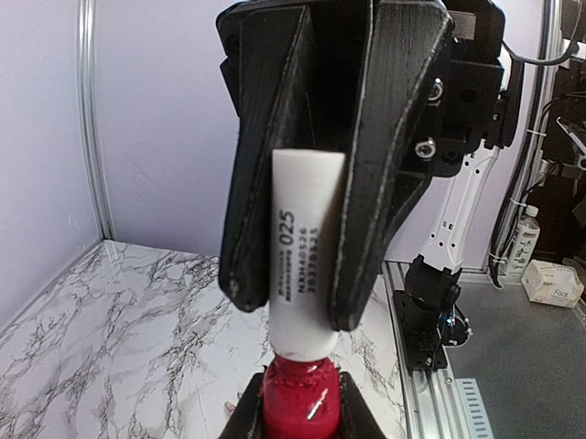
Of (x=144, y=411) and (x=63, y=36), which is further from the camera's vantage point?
(x=63, y=36)

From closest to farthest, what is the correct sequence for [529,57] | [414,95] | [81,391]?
[414,95], [81,391], [529,57]

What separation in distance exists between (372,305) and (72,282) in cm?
62.9

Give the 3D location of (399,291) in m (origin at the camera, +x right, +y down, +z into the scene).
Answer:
(0.204, 0.134, 0.595)

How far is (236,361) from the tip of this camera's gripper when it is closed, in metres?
0.380

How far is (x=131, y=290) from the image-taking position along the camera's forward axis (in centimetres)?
54.7

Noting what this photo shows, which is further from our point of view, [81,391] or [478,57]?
[81,391]

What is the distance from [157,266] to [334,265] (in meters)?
0.661

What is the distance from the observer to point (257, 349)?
1.487 ft

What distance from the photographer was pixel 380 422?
0.342 metres

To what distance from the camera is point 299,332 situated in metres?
0.062

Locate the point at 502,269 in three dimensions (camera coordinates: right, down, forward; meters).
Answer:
(0.511, 0.111, 0.657)

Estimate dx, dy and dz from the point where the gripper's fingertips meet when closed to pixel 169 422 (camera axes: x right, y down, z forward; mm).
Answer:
(-168, 202, 228)

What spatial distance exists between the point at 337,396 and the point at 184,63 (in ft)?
2.170

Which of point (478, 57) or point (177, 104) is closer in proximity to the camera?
point (478, 57)

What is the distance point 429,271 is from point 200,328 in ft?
1.241

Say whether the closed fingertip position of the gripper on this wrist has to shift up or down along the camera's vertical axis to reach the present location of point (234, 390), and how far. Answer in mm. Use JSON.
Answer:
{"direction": "down", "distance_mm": 176}

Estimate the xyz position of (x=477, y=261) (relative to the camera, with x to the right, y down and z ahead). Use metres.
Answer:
(0.441, 0.088, 0.675)

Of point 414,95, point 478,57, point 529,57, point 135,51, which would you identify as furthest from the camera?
point 135,51

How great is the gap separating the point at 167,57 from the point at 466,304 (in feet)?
2.680

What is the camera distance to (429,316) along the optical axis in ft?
1.515

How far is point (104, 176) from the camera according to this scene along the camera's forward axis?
0.683m

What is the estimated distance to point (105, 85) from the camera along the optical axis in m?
0.579

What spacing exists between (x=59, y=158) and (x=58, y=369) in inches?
17.96

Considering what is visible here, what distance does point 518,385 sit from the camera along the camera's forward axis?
376 millimetres

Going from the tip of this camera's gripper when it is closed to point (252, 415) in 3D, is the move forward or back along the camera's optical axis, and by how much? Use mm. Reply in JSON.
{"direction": "back", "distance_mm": 30}

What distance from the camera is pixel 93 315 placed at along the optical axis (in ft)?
1.544
